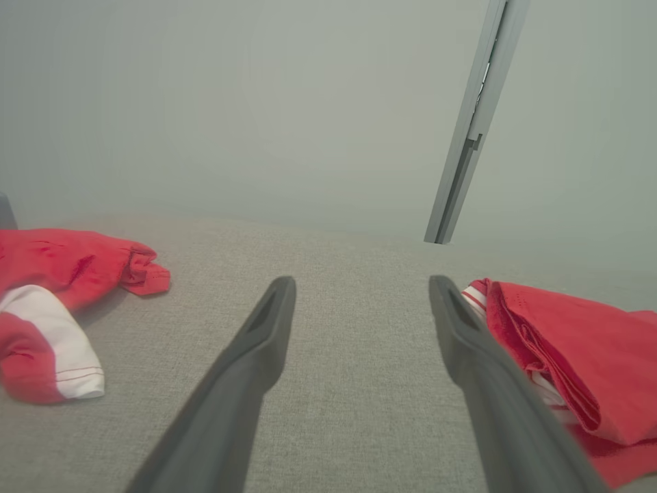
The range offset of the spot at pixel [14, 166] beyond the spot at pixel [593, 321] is 0.503 metres.
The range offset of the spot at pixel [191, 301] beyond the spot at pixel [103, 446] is 0.110 metres.
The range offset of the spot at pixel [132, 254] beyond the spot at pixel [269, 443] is 0.116 metres.
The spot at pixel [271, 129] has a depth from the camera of 0.697 metres.
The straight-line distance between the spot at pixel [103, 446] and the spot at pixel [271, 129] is 0.613 metres.
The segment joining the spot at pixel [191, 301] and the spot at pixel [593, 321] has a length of 0.333 metres.
